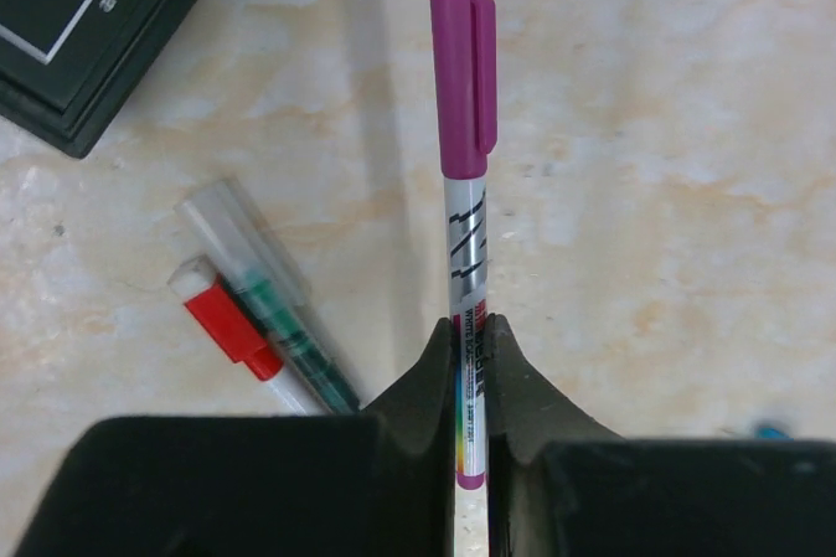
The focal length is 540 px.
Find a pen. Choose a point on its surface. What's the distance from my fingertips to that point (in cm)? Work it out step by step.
Where the fingertips would meet: at (475, 329), depth ~ 14.9 cm
Pen: at (212, 212), depth ~ 14.9 cm
Forward = object depth - fingertip depth = 14.9 - 14.9 = 0.0 cm
Right of the fingertips ~ -7.3 cm
Down from the fingertips ~ -3.2 cm
Total distance = sqrt(forward**2 + right**2 + down**2) = sqrt(0.0**2 + (-7.3)**2 + (-3.2)**2) = 8.0 cm
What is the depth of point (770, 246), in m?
0.21
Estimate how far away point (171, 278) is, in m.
0.15
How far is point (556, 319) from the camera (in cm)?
19.7
